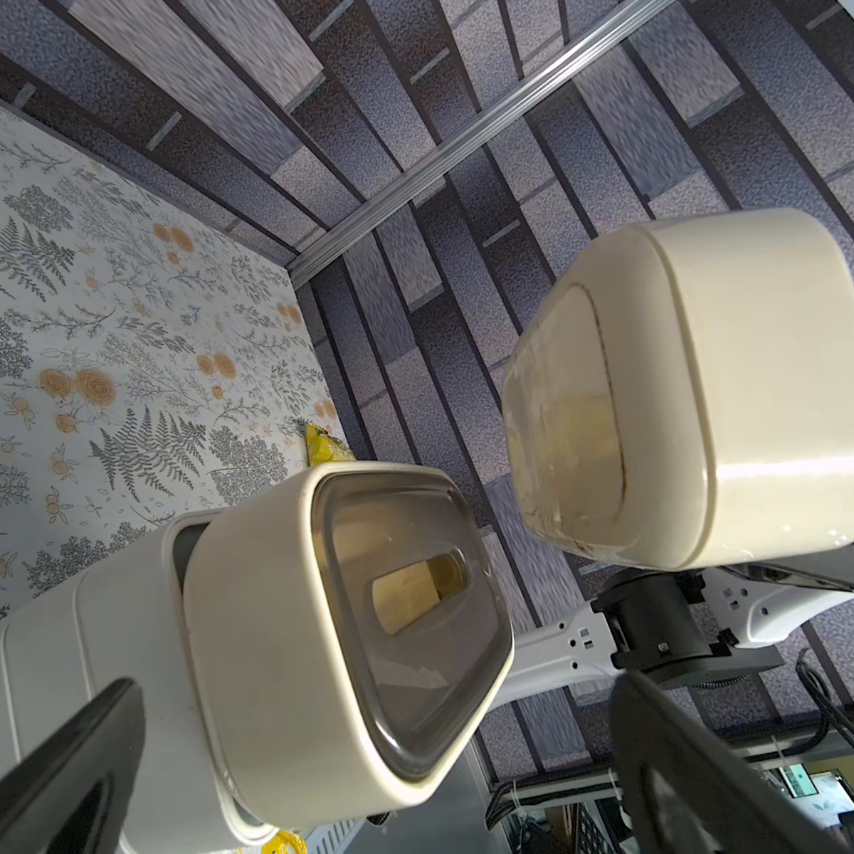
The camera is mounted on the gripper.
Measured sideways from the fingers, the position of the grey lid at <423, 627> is 2.3 cm to the right.
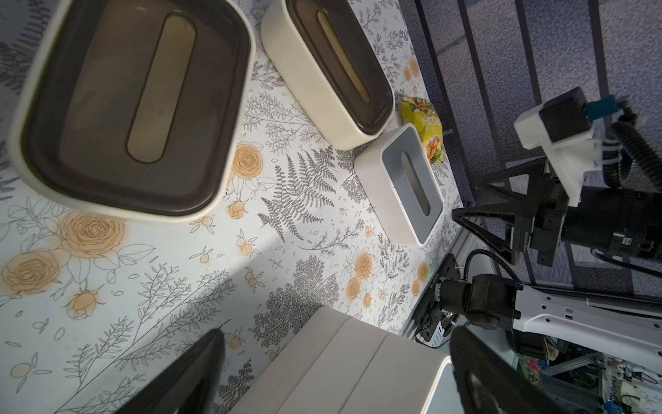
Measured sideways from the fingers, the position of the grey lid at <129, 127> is 14.5 cm to the left.
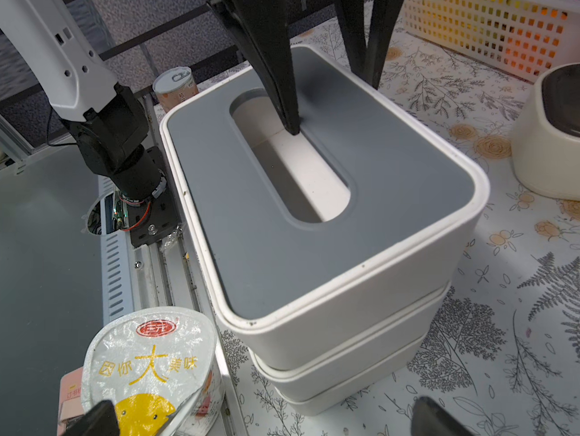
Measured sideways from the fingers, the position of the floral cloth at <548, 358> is 22.4 cm to the right.
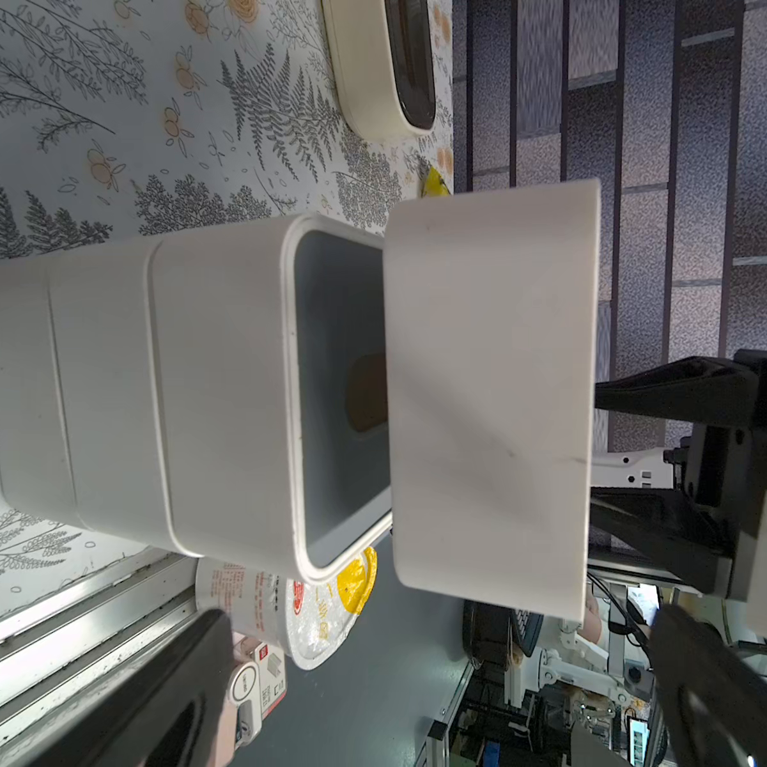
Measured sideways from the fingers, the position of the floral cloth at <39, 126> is 20.0 cm to the left.
